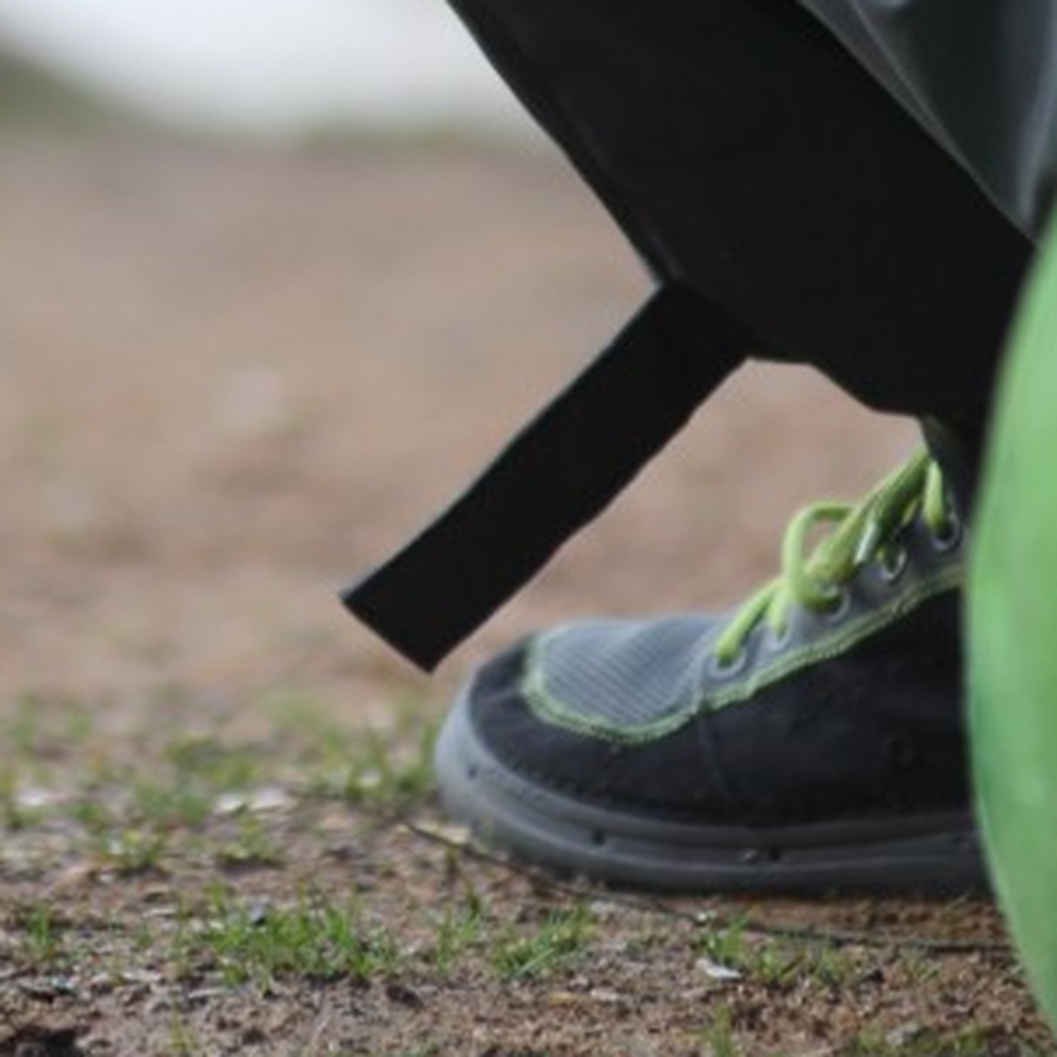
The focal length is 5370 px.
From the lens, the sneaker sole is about 179cm away.
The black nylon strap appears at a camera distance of 176cm.
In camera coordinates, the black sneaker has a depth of 180cm.
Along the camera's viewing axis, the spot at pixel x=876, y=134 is 166cm out.
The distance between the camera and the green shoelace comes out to 180cm.
